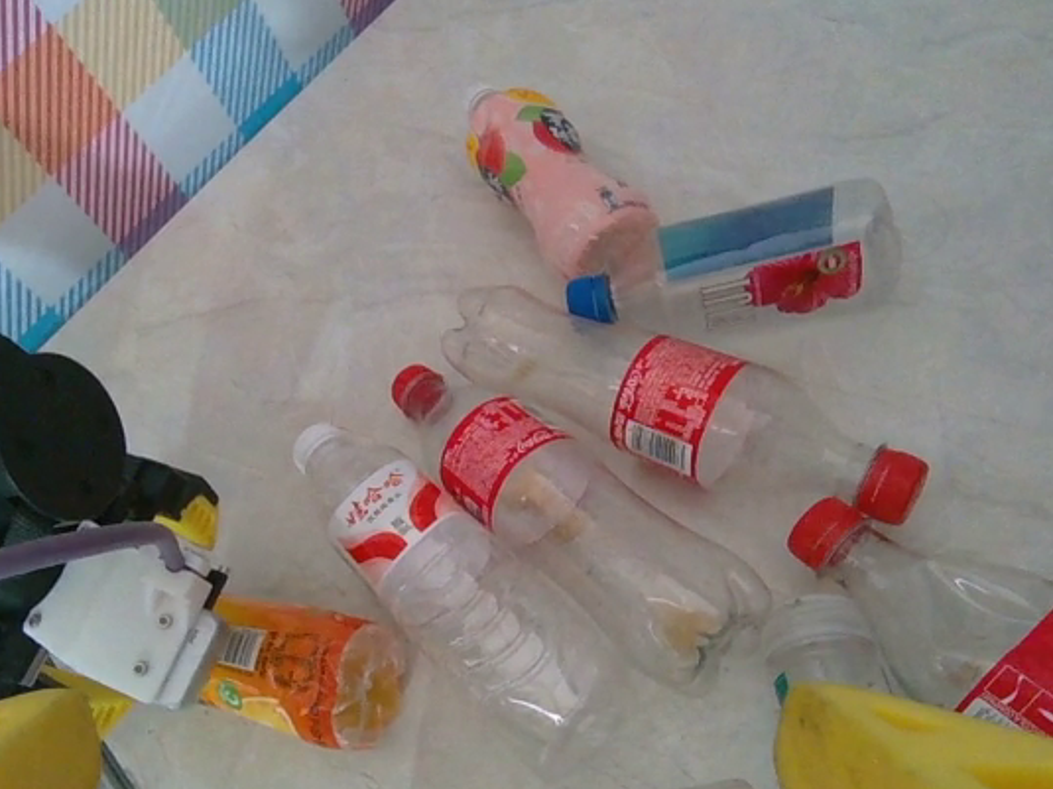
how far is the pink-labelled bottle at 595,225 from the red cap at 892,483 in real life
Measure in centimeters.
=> 20.4
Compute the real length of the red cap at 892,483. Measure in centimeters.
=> 2.9
